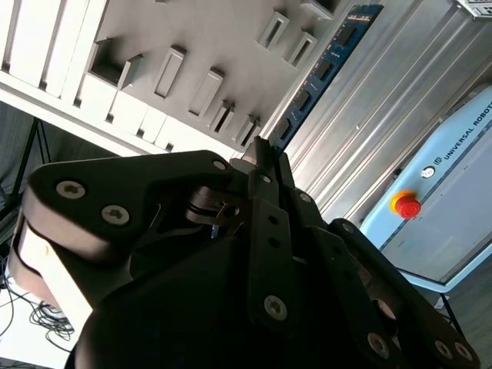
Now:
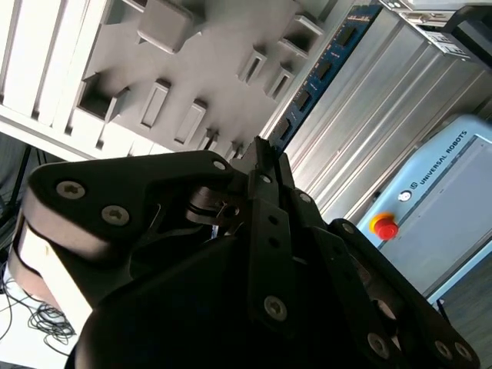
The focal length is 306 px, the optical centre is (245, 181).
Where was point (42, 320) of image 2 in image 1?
[44, 315]
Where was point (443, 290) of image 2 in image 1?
[461, 277]
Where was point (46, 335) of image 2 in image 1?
[48, 331]
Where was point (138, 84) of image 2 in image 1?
[152, 52]
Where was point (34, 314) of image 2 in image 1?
[36, 310]
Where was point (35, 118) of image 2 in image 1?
[43, 88]
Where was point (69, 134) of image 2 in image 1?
[78, 106]
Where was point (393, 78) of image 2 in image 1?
[419, 46]
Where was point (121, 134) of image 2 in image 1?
[132, 106]
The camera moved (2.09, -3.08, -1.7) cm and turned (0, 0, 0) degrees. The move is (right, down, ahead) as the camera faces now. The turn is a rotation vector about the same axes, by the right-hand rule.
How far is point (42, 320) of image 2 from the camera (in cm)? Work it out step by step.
In image 1: (44, 315)
Lens distortion: small
With the camera's turn undone = (44, 315) rotated by (0, 0, 0) degrees = (44, 315)
Disparity in y = 315 - 320 = -5 px, too small to triangulate
Estimated depth ~ 160.3 cm
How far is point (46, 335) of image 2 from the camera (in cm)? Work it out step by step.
In image 1: (48, 331)
Lens distortion: small
With the camera's turn undone = (48, 331) rotated by (0, 0, 0) degrees = (48, 331)
Disparity in y = 331 - 335 = -4 px, too small to triangulate
Estimated depth ~ 164.4 cm
